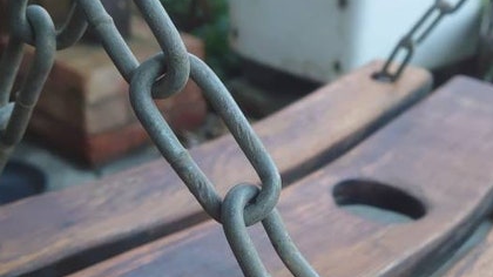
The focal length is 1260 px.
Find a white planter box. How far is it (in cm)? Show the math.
Location: (344, 5)
Endpoints: (231, 2), (480, 7)
Size in pixels = √((480 - 231)² + (7 - 2)²) = 249 px
Real size ≈ 54.0 cm
Distance from the camera = focal length · real size / size in pixels = 1260 · 54.0 / 249 = 273.3 cm
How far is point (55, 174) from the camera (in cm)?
239.7
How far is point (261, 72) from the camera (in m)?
2.916
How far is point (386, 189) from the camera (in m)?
1.695
